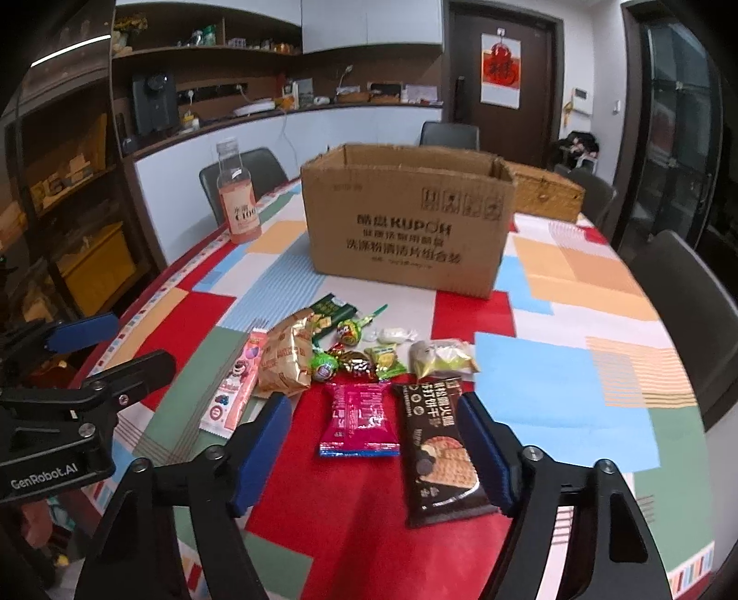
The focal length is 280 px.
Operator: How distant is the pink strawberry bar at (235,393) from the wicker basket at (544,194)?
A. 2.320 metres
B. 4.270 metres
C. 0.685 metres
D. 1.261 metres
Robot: C
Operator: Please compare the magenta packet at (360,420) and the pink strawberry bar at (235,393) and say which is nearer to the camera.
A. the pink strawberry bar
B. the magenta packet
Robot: B
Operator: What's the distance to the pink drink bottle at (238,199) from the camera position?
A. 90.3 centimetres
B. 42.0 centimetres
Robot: B
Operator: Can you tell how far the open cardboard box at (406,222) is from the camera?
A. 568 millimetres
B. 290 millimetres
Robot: B
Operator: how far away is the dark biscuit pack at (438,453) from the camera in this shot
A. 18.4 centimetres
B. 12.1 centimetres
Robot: A
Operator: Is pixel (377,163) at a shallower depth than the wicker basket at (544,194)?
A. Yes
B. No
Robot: A
